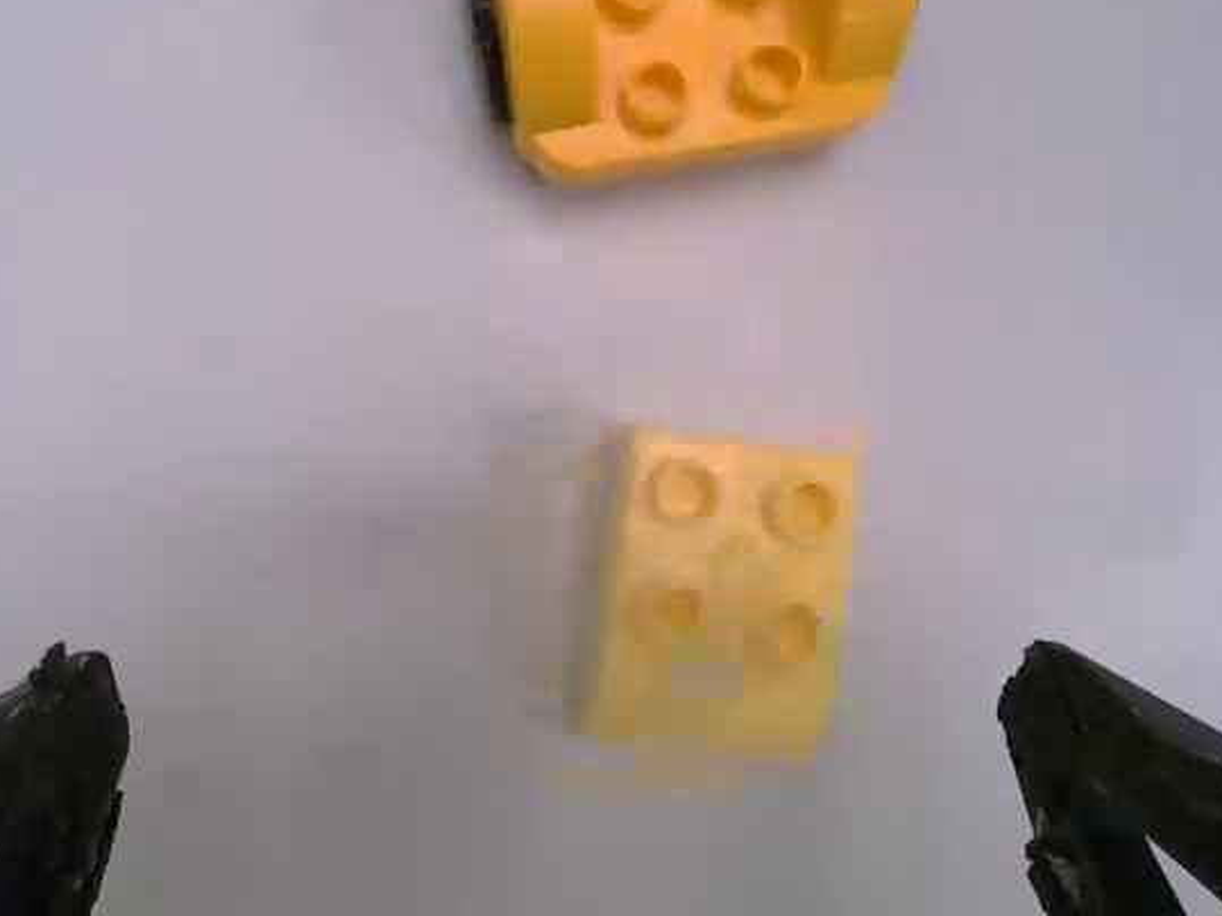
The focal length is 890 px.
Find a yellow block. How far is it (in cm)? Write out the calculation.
Position in the image: (719, 588)
Edge pixels: (698, 739), (738, 440)
Apparent size = √((738 - 698)² + (739 - 440)²) = 302 px
Physical size ≈ 4.2 cm
Depth = focal length × physical size / apparent size = 890 × 4.2 / 302 = 12.4 cm
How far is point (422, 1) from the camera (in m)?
0.142
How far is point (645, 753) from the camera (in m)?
0.138
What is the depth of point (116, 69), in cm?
13.9
